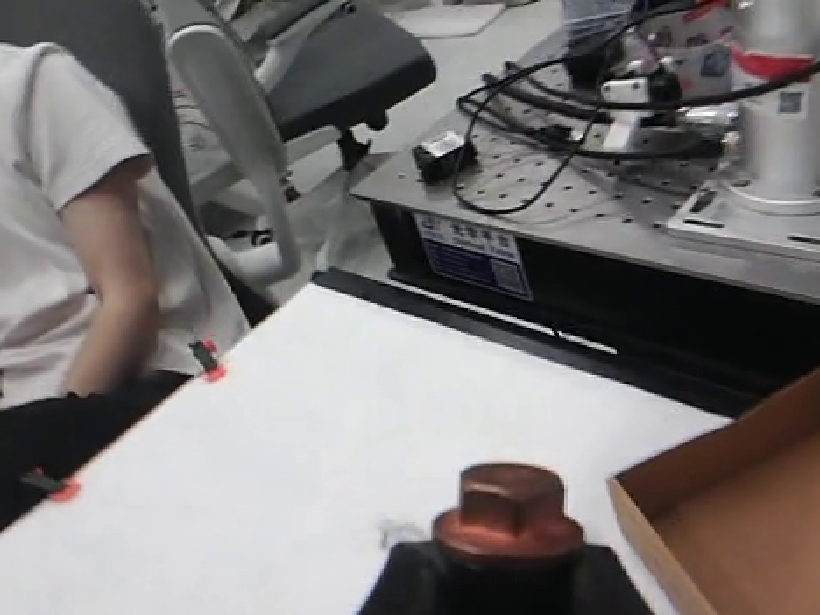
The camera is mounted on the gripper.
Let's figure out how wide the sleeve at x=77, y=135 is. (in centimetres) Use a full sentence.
The sleeve at x=77, y=135 measures 12.1 centimetres across.
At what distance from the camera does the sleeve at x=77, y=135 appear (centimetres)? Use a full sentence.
The camera sees the sleeve at x=77, y=135 at a depth of 96.9 centimetres.
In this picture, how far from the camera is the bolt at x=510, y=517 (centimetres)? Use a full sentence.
The bolt at x=510, y=517 lies at roughly 10.5 centimetres from the camera.
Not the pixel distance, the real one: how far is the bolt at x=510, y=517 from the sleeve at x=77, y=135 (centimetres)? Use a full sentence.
In the real scene, the bolt at x=510, y=517 and the sleeve at x=77, y=135 are separated by 102.8 centimetres, point to point.
